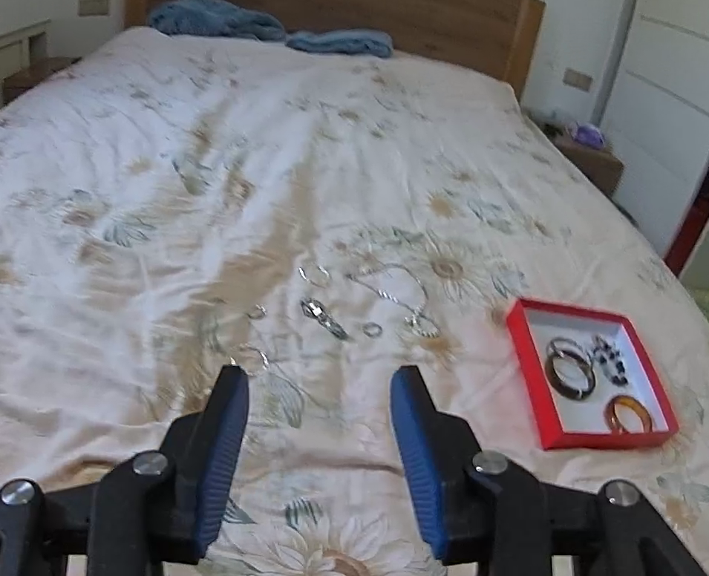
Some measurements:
Operator: Which object lies further away from the lens, point (136, 569) or point (502, 15)?
Robot: point (502, 15)
Operator: From where this photo was taken, how far away is point (453, 299)? Use millimeters.
Robot: 603 millimetres
Operator: Of point (125, 85) and point (411, 214), which lies nearer to the camera?
Robot: point (411, 214)
Operator: Which one's further back, point (315, 47) or point (298, 480)?
Robot: point (315, 47)
Operator: Report the point-to-point distance between point (502, 15) and point (315, 47). Use millimeters.
Robot: 925 millimetres
